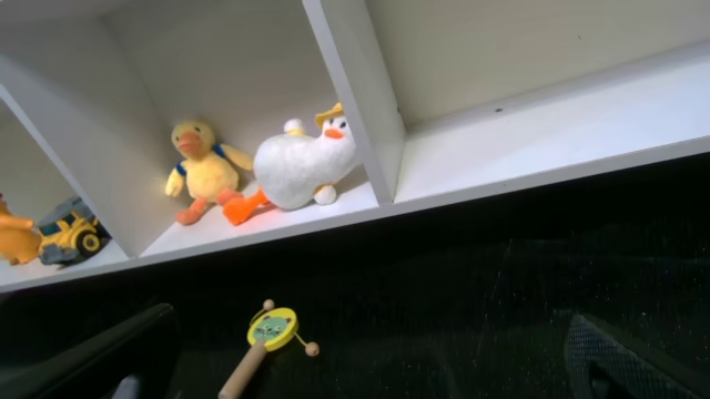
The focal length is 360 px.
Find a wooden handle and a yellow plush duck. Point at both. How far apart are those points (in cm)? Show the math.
Wooden handle: pixel (244, 370), depth ≈ 31.4 cm
Yellow plush duck: pixel (202, 167), depth ≈ 46.0 cm
Offset in the image plane ≈ 21.4 cm
Depth offset = 46.0 - 31.4 = 14.6 cm
Straight-line distance = √(offset in the image plane² + depth offset²) = √(21.4² + 14.6²) = 25.9 cm
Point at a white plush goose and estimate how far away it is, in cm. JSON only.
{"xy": [300, 164], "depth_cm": 34.4}
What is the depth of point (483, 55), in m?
0.437
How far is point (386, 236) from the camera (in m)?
0.439
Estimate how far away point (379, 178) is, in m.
0.309
